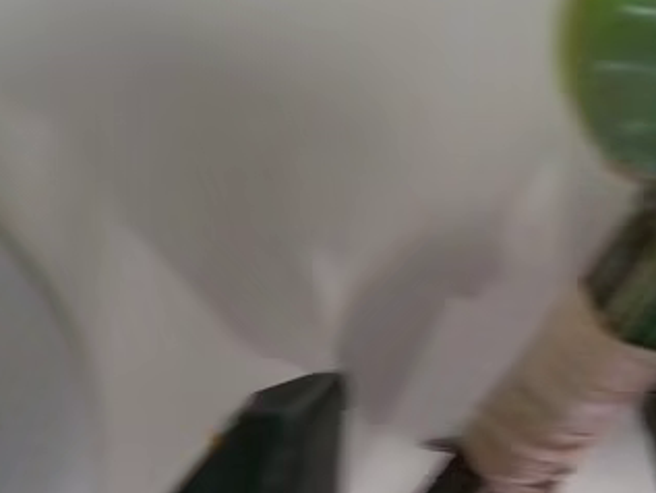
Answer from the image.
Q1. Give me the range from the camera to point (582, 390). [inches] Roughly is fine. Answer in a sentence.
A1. From where the picture was taken, point (582, 390) is about 3 in away.

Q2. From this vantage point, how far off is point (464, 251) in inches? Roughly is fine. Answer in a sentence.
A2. In this image, the depth of point (464, 251) is roughly 4 in.

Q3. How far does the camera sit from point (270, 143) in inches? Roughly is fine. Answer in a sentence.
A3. Relative to the camera, point (270, 143) sits at a depth of 4 in.

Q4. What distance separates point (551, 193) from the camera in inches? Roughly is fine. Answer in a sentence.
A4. Along the camera's viewing axis, point (551, 193) is 4 in out.

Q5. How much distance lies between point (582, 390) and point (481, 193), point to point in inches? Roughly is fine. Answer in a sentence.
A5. distance from point (582, 390) to point (481, 193) is roughly 1 in

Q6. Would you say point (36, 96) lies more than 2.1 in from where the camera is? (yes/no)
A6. yes

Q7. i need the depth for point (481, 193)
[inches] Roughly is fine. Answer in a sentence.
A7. Point (481, 193) sits 4 in from the camera.

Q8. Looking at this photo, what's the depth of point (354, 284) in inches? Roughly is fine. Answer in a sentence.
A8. From the lens, point (354, 284) is about 4 in away.

